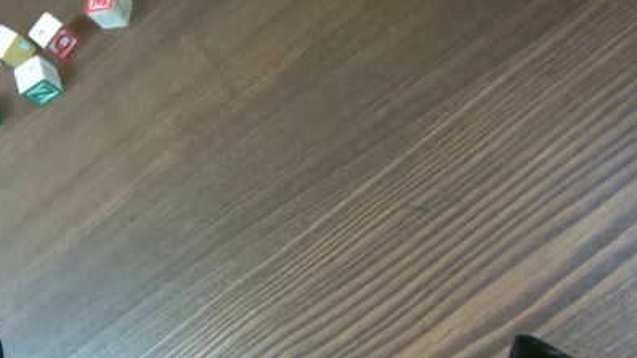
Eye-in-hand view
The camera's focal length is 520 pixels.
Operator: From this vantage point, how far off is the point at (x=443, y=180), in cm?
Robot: Approx. 38.5 centimeters
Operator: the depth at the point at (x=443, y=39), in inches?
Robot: Approx. 16.3 inches
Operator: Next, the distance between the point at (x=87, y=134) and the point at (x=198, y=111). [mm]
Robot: Approx. 115 millimeters
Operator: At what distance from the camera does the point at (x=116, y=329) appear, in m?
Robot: Approx. 0.407 meters
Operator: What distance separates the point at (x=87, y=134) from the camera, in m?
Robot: Approx. 0.468 meters
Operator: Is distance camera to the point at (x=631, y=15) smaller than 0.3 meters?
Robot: No
